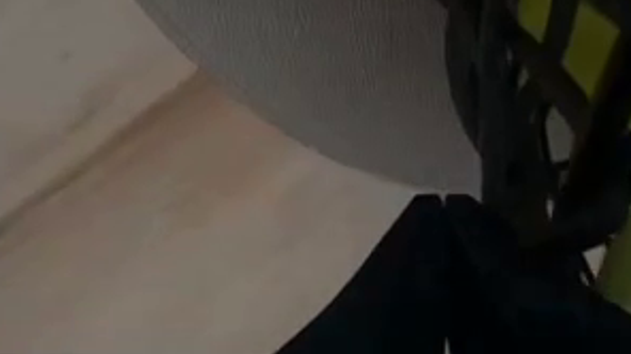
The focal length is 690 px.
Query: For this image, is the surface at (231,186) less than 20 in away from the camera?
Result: yes
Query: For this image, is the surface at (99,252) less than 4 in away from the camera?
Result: no
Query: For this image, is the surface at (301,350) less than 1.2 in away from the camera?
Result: no
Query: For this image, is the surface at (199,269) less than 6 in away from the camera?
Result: no
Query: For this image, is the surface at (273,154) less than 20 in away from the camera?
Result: yes
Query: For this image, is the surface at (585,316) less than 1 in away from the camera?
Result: no
